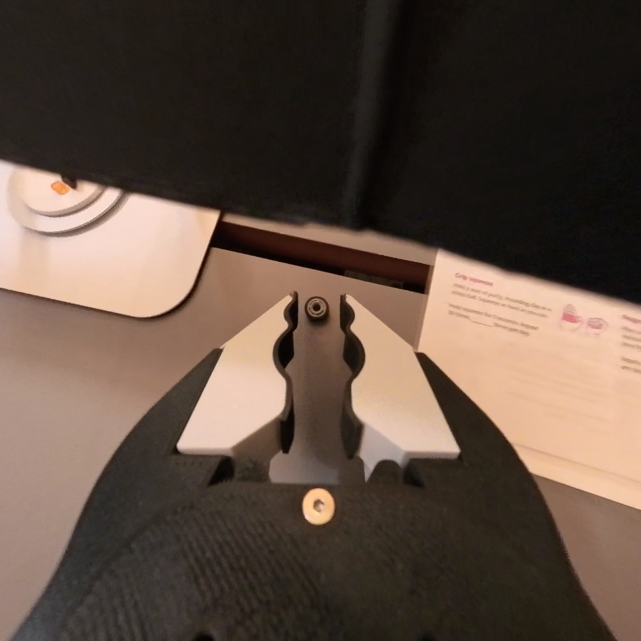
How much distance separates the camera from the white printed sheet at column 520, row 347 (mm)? 155 mm
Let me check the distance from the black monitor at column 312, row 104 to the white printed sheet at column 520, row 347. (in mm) 173 mm
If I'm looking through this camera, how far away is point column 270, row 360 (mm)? 89 mm
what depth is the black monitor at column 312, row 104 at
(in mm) 34 mm
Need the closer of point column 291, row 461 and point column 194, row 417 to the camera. point column 194, row 417
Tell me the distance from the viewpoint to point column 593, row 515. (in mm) 132 mm
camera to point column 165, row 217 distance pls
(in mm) 183 mm
